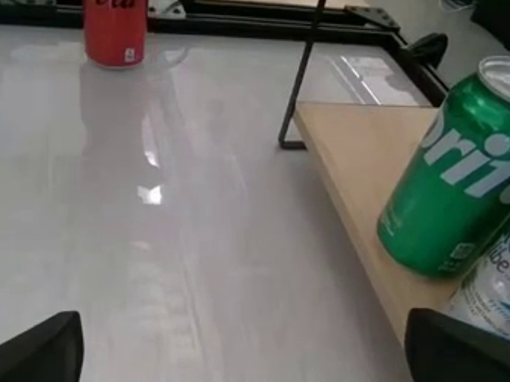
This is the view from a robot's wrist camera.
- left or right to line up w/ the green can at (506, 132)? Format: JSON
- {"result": "right"}
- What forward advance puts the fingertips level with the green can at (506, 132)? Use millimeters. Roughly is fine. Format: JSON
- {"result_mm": 148}
